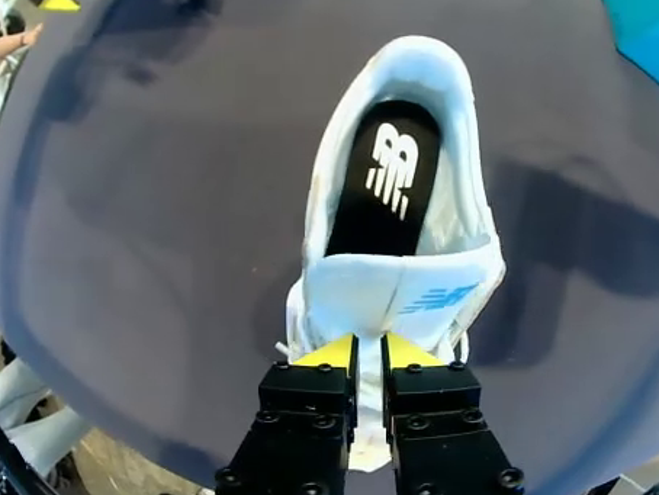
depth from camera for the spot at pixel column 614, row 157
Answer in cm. 21.2 cm
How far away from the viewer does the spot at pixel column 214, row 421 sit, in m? 0.250 m
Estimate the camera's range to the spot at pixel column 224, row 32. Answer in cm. 23.8 cm
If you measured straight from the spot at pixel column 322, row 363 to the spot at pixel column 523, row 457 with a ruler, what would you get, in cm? 32.3 cm
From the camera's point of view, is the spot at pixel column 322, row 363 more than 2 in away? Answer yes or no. Yes
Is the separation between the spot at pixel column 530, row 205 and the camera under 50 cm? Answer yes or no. Yes
